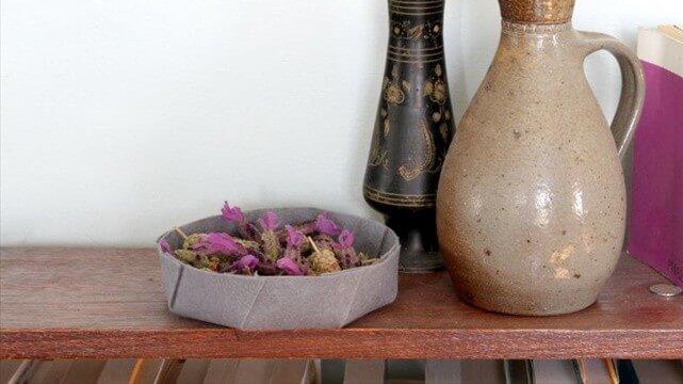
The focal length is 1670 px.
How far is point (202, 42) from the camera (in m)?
1.099
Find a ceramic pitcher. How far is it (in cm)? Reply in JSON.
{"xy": [536, 131], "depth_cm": 96.3}
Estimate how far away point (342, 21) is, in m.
1.096
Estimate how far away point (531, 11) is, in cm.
96.8
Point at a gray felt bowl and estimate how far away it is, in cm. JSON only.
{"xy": [283, 289], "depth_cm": 95.0}
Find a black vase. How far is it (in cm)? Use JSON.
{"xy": [412, 113], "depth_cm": 103.8}
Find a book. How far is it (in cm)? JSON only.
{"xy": [682, 159], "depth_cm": 101.9}
